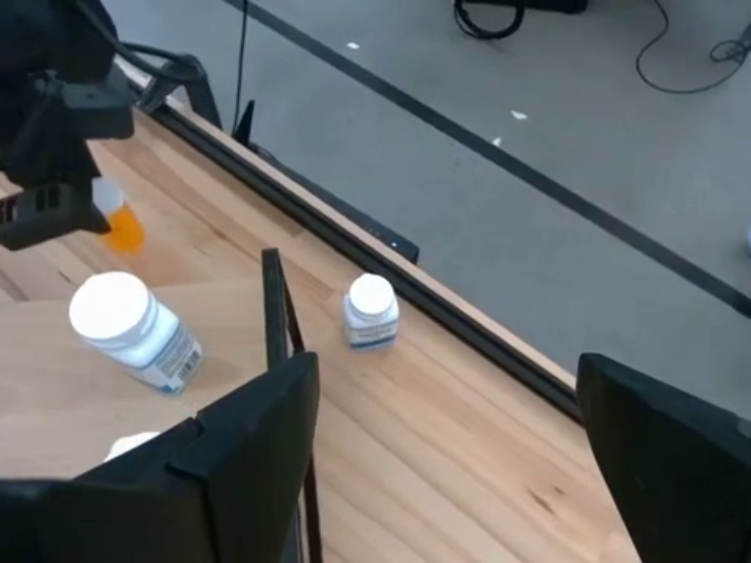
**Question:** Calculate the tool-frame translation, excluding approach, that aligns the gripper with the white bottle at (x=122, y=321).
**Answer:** The alignment correction needed for the white bottle at (x=122, y=321) in the gripper's frame is 0.156 m to the left and 0.053 m down.

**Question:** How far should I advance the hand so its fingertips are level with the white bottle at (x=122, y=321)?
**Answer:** The forward offset of the white bottle at (x=122, y=321) from the gripper's fingertips along the approach axis is 0.138 m.

